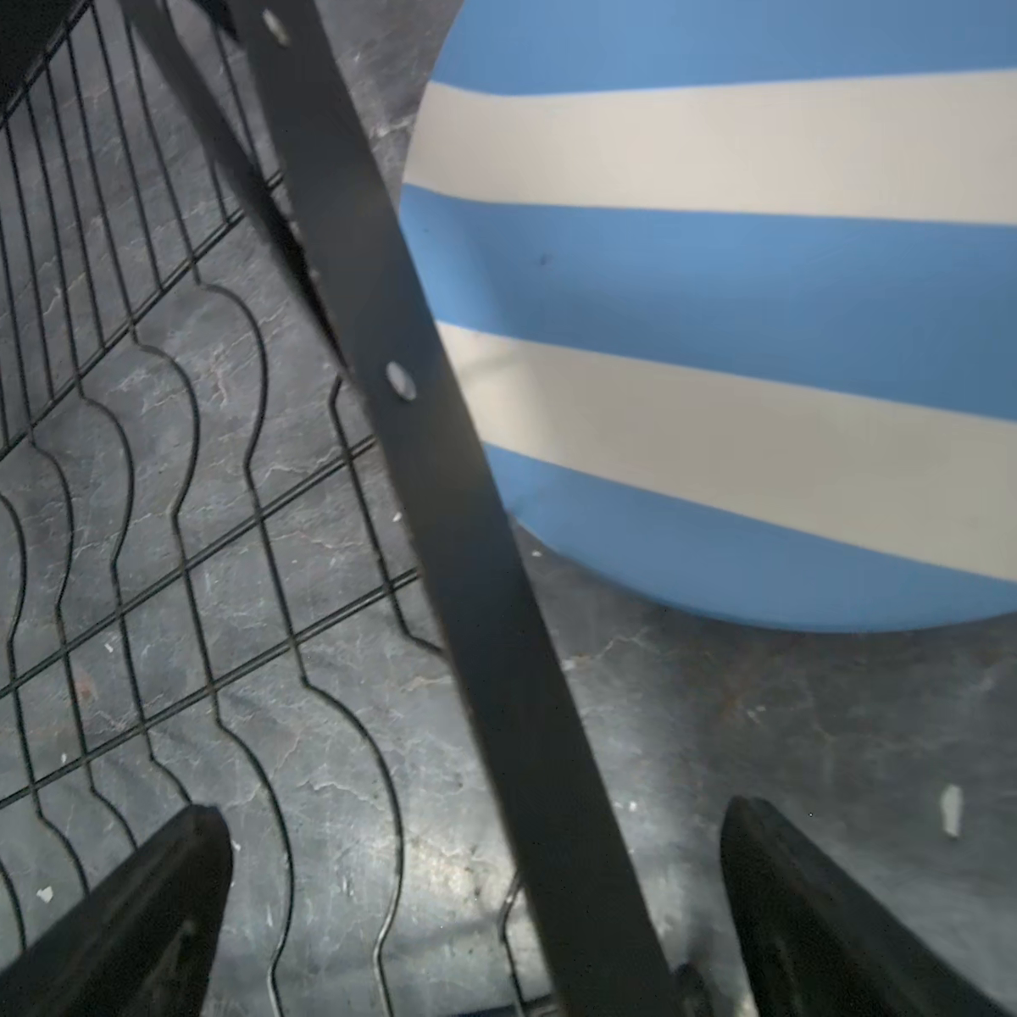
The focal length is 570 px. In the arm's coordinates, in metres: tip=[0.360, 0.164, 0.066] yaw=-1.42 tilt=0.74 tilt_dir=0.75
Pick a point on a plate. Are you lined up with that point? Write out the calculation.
Plate: at (866, 277)
Where the gripper would land if lowered vertically: (582, 747)
Offset right in the image ≈ 0.067 m
Offset up in the image ≈ 0.100 m
Image right, in the arm's axes = (cos(yaw), sin(yaw)) = (cos(-1.42), sin(-1.42)) = (0.150, -0.989)
Image up, in the arm's axes = (-sin(yaw), cos(yaw)) = (0.989, 0.150)
Move = offset right * image right + offset up * image up = 0.067 * (0.150, -0.989) + 0.100 * (0.989, 0.150) = (0.109, -0.051) m
New position = tip + move = (0.360, 0.164) + (0.109, -0.051) = (0.469, 0.113) m
Length of the move = sqrt(0.109^2 + (-0.051)^2) = 0.120 m
Lined up (within 0.02 m)? 0.120 >= 0.02, so no
